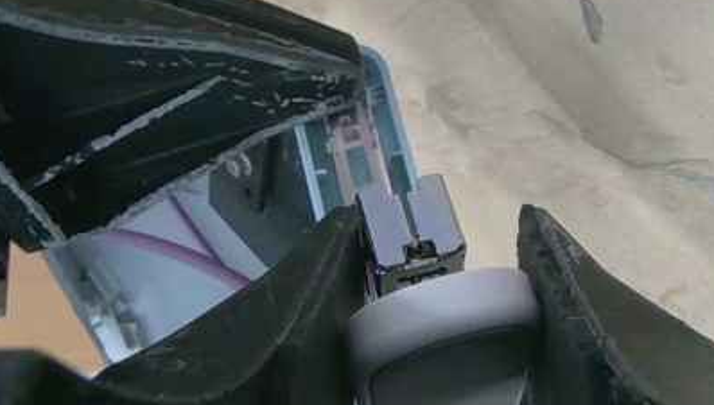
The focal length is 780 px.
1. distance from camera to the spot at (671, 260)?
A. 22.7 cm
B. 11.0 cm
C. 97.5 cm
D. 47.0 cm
A
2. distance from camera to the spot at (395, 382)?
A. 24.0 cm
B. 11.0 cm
B
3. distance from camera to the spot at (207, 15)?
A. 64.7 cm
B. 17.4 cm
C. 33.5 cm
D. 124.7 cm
B
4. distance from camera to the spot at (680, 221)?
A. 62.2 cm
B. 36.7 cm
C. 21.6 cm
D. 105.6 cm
C
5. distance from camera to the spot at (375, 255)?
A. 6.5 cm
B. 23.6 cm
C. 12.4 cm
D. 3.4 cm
C
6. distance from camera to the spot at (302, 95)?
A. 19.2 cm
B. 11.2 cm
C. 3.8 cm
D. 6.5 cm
A
